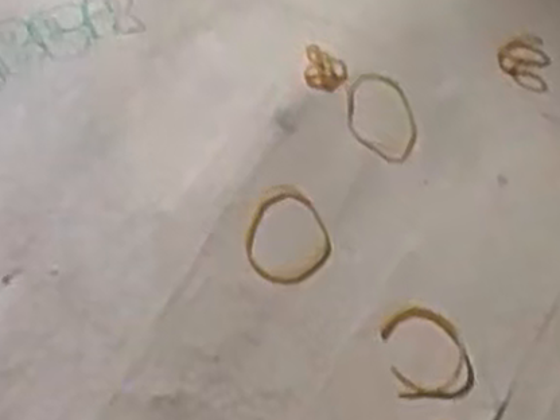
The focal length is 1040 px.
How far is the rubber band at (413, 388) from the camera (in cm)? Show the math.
Opposite edges: (390, 369), (473, 369)
Physical size ≈ 3.4 cm
Size in the image = 473 - 390 = 83 px
Depth = focal length · physical size / size in the image = 1040 · 3.4 / 83 = 42.6 cm
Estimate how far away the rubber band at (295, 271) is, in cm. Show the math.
Opposite edges: (288, 188), (288, 285)
Physical size ≈ 4.3 cm
Size in the image = 285 - 188 = 97 px
Depth = focal length · physical size / size in the image = 1040 · 4.3 / 97 = 46.1 cm
